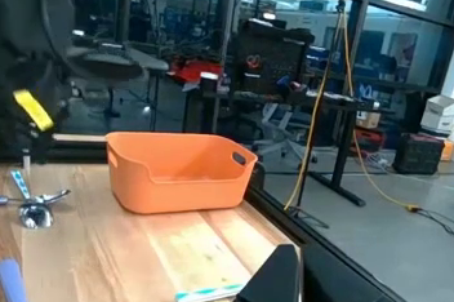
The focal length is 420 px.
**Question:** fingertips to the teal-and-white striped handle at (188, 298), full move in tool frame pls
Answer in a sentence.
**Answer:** Reaching the teal-and-white striped handle at (188, 298) means the fingers travel 3.1 in to the left, 7.0 in down and 9.3 in forward.

